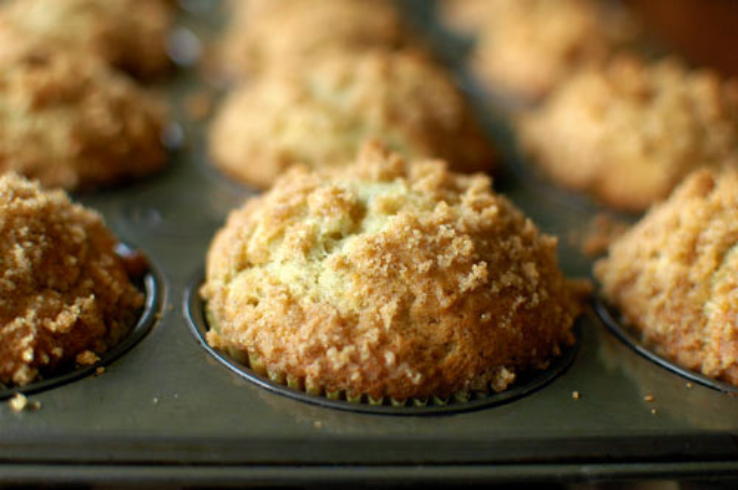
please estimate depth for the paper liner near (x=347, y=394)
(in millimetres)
Relative to the camera, the paper liner near (x=347, y=394) sits at a depth of 203 mm.

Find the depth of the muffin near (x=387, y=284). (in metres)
The muffin near (x=387, y=284) appears at a camera distance of 0.207 m.

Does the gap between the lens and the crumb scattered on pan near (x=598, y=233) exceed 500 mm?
No.

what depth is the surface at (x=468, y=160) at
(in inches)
Along the camera's viewing axis, the surface at (x=468, y=160) is 11.4 in out.

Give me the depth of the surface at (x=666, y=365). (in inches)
The camera is separated from the surface at (x=666, y=365) by 8.7 in.

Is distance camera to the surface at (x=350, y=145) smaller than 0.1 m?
No.

